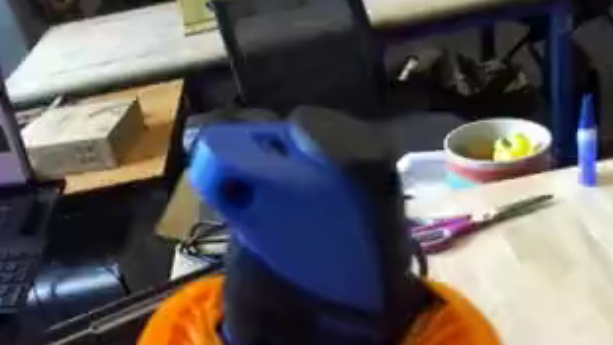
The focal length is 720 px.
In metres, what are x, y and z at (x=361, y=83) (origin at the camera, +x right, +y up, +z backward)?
(0.151, 0.240, -1.998)

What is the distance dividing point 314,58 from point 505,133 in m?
0.975

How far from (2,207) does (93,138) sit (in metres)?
0.248

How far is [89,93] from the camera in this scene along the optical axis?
82.20 inches

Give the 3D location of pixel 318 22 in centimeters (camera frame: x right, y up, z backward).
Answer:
(3.2, 40.0, -198.1)

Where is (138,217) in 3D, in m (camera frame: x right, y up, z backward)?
(-0.312, -0.086, -1.349)

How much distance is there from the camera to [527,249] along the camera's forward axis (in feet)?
2.599

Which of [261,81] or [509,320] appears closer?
[509,320]

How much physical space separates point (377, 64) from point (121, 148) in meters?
0.828

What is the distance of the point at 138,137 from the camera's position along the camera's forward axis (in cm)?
156.1

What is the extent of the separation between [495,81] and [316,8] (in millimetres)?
1195

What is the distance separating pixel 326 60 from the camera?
198.3 centimetres

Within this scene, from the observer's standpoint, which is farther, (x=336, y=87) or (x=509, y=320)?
(x=336, y=87)

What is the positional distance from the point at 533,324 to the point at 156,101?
1272mm

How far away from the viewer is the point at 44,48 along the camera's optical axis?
2.490 meters

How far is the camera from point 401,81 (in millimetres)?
2835

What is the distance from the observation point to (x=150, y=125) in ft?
5.325

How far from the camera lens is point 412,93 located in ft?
9.476

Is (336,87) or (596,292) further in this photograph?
(336,87)

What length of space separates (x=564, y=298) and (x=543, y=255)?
0.258 ft

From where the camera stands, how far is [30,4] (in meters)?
3.188
